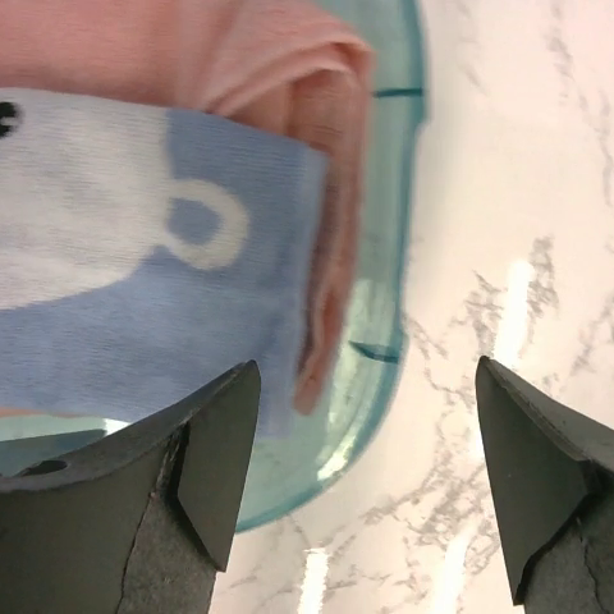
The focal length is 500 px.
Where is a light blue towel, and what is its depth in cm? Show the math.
Pixel: (134, 239)
Endpoints: (109, 417), (141, 105)
Size in pixels = sqrt((141 - 109)**2 + (417 - 105)**2) = 314 px
Physical size ~ 12.1 cm
Distance = focal length * physical size / size in pixels = 500 * 12.1 / 314 = 19.3 cm
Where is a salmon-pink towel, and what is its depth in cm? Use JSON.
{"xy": [276, 67], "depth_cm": 16.7}
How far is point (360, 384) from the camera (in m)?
0.214
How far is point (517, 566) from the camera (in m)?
0.109
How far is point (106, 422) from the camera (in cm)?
21.2
